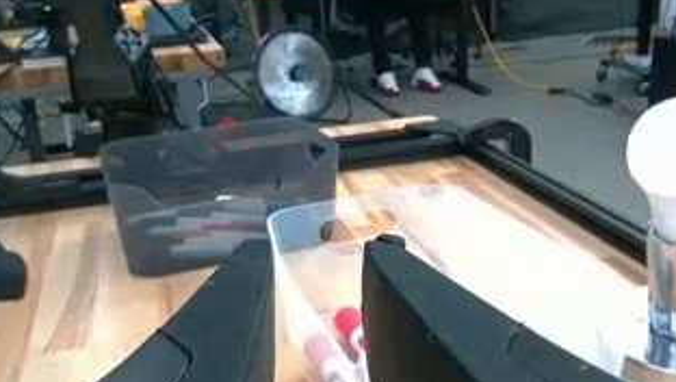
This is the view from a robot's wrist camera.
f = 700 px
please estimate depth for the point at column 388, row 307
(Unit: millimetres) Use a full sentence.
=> Measured from the camera, the point at column 388, row 307 is 92 mm away.
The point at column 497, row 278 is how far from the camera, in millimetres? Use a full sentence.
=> The distance from the camera to the point at column 497, row 278 is 540 mm.
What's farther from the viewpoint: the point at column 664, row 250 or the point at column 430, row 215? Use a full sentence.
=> Between the point at column 430, row 215 and the point at column 664, row 250, the one that lies farther from the camera is the point at column 430, row 215.
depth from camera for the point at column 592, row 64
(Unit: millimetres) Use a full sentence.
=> The distance between the lens and the point at column 592, row 64 is 4817 mm.
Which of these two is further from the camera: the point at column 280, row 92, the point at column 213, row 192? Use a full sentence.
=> Comparing the point at column 280, row 92 with the point at column 213, row 192, the object at greater depth is the point at column 280, row 92.
